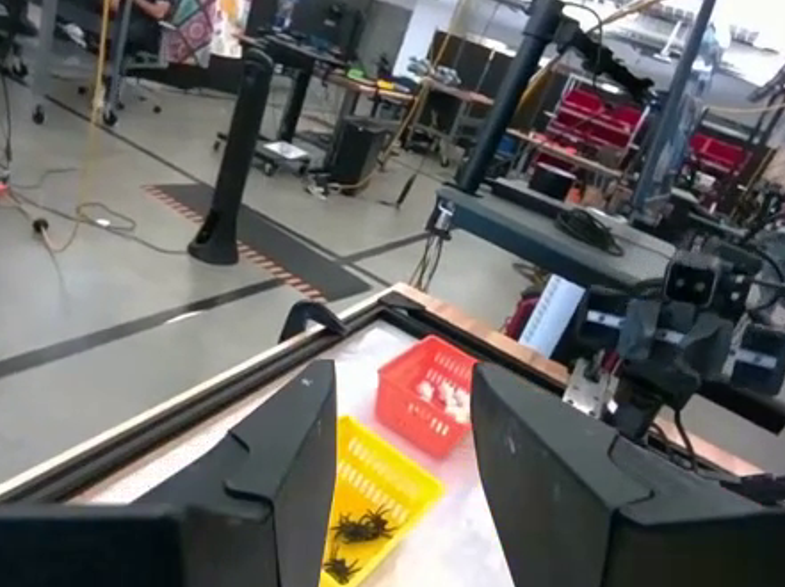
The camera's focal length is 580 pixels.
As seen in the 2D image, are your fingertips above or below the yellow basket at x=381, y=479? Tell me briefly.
In the 2D image, the fingertips are above the yellow basket at x=381, y=479.
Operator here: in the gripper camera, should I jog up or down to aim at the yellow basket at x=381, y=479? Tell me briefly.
Looks like down.
